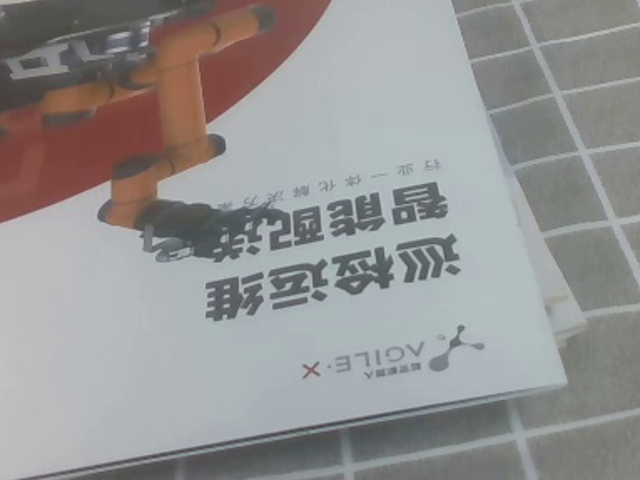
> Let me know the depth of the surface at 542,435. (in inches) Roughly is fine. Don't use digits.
Eleven inches
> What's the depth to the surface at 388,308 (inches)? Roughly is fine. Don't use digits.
Eleven inches
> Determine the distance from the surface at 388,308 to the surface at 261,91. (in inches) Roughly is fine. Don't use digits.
Five inches
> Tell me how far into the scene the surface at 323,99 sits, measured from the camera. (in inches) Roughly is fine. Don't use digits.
Fifteen inches
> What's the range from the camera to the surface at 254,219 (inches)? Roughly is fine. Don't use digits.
Thirteen inches
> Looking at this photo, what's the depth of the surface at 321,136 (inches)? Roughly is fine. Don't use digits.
Fourteen inches
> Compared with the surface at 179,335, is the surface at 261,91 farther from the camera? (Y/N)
Y
